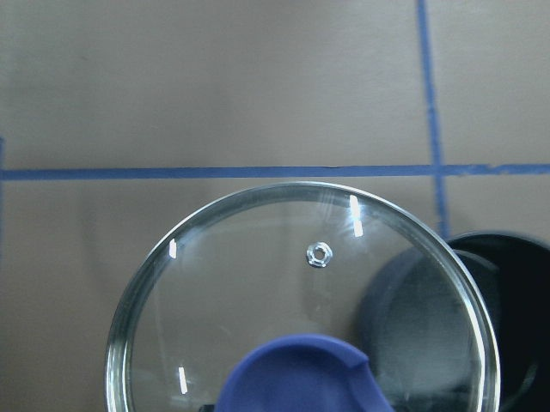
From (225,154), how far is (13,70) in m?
0.217

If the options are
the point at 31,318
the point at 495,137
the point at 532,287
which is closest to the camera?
the point at 532,287

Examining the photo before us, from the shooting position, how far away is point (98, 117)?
371 mm

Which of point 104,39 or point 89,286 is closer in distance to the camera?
point 89,286

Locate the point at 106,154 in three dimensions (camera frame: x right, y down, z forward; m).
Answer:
(-0.155, -0.050, 0.368)

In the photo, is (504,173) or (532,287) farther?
(504,173)

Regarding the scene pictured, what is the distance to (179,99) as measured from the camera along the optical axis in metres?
0.374

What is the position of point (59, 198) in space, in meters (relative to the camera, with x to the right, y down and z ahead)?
(-0.196, -0.009, 0.362)

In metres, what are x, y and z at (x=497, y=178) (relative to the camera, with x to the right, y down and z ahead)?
(0.205, -0.027, 0.369)

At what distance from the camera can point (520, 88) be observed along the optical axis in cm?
37.8

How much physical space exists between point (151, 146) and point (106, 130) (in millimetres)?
44

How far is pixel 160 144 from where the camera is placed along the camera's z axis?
0.369 metres

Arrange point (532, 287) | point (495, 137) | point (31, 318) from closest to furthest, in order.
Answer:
point (532, 287)
point (31, 318)
point (495, 137)

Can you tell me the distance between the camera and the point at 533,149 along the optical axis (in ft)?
1.220

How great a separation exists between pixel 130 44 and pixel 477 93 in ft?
1.090

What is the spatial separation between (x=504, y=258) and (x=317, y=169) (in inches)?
6.79

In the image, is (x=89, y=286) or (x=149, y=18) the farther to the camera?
(x=149, y=18)

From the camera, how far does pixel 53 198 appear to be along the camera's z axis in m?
0.362

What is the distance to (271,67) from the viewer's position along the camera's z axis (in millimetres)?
379

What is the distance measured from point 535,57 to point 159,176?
0.375m

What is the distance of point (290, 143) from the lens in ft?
1.217

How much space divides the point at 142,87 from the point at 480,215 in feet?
1.099

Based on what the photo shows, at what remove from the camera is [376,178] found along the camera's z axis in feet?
1.206
